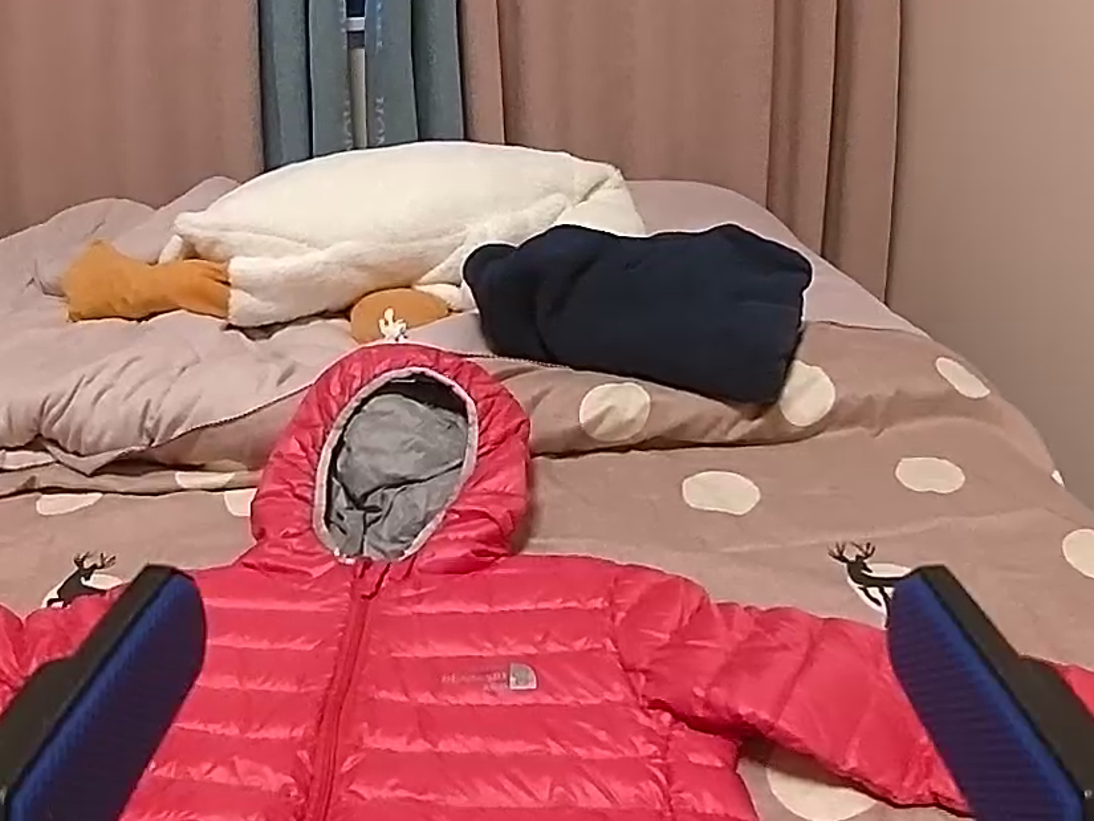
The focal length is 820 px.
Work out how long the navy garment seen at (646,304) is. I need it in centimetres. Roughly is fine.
It's 32 cm long.

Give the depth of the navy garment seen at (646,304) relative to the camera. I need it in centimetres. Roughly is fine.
The navy garment seen at (646,304) sits about 74 cm away.

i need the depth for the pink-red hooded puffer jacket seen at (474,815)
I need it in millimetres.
The camera is 324 mm from the pink-red hooded puffer jacket seen at (474,815).

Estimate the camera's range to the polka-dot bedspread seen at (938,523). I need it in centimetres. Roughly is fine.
Somewhere near 58 cm.

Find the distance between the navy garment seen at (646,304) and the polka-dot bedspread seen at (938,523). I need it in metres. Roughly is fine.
About 0.32 m apart.

